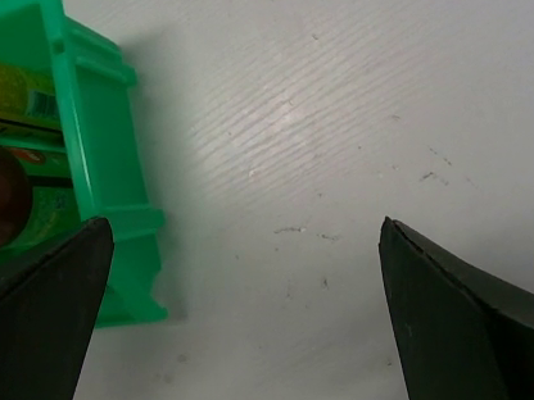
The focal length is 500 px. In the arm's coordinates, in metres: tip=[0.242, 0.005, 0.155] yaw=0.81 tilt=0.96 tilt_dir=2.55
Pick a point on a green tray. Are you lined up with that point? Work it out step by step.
Green tray: pixel (22, 27)
Going straight down, the gripper lands at: (315, 218)
Error right in the picture ≈ -0.144 m
Error up in the picture ≈ 0.100 m
Picture right, in the arm's axes = (cos(yaw), sin(yaw)) = (cos(0.81), sin(0.81)) = (0.689, 0.724)
Picture up, in the arm's axes = (-sin(yaw), cos(yaw)) = (-0.724, 0.689)
Move = error right × picture right + error up × picture up = -0.144 × (0.689, 0.724) + 0.100 × (-0.724, 0.689) = (-0.172, -0.035) m
New position = tip + move = (0.242, 0.005) + (-0.172, -0.035) = (0.070, -0.030) m
Distance to move = √((-0.172)² + (-0.035)²) = 0.176 m
Lined up (within 0.02 m)? 0.176 ≥ 0.02, so no
